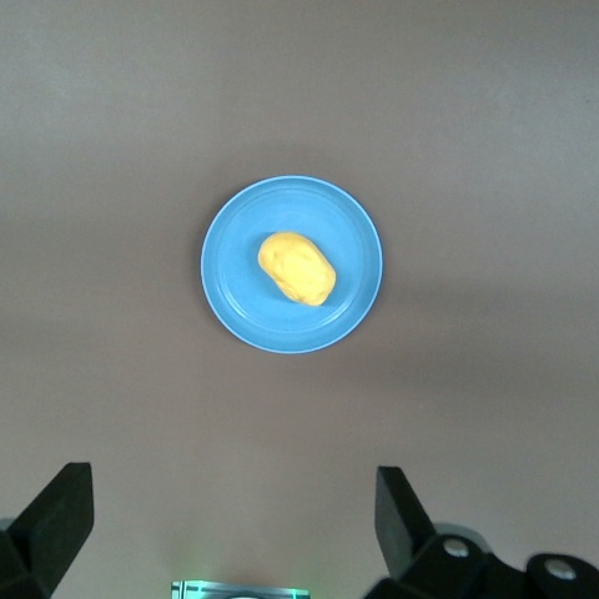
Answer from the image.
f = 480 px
The horizontal and vertical correction to target the plate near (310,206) is 58 millimeters right and 120 millimeters up.
Looking down the gripper's axis, the fingertips are behind the plate by 379 millimeters.
Relative to the camera, the potato sits at a depth of 498 millimeters.
The left-right offset of the potato with respect to the end effector is 35 millimeters right.
